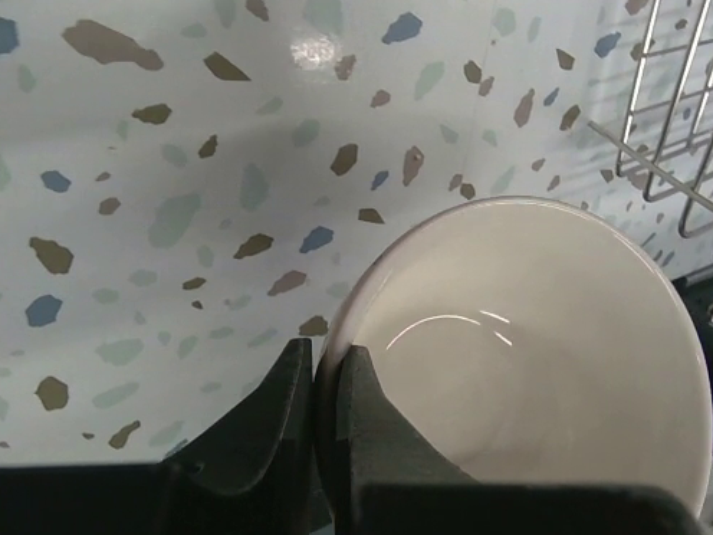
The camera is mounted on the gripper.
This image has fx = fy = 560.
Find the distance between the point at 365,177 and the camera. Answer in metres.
Estimated at 0.267m.
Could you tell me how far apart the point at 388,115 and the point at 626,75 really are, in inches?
About 6.4in, straight-line.
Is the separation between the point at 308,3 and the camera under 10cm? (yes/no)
no
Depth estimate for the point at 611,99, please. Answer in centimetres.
About 32.5cm.
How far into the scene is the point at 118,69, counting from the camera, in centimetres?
I'd estimate 18.8cm.
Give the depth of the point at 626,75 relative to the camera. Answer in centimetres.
32.0cm.
